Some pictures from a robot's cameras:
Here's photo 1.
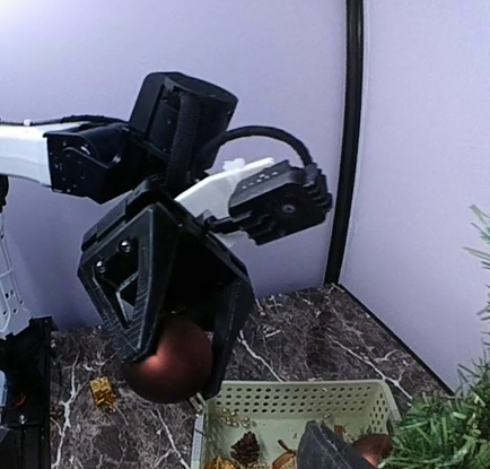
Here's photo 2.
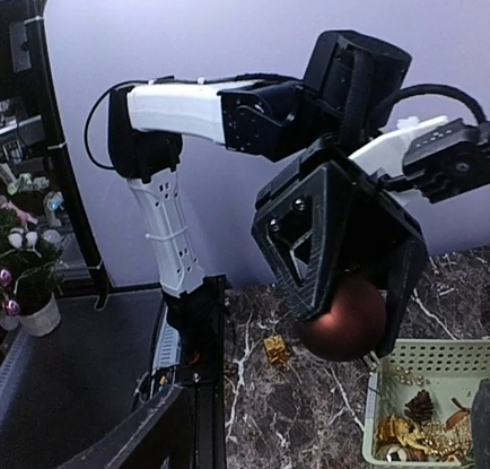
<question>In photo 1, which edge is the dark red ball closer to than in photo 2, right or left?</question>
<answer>left</answer>
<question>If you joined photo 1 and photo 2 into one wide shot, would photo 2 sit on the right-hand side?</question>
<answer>no</answer>
